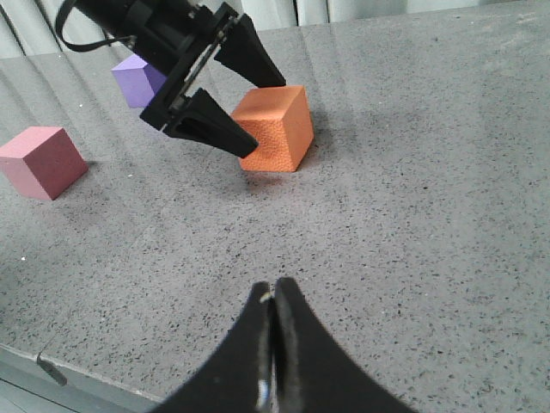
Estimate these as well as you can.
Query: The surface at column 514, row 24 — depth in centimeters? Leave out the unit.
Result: 53.1
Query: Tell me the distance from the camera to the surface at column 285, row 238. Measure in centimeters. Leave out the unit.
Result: 33.6
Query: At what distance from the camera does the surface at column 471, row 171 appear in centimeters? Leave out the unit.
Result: 34.5
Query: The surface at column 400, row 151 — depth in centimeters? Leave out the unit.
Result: 38.9
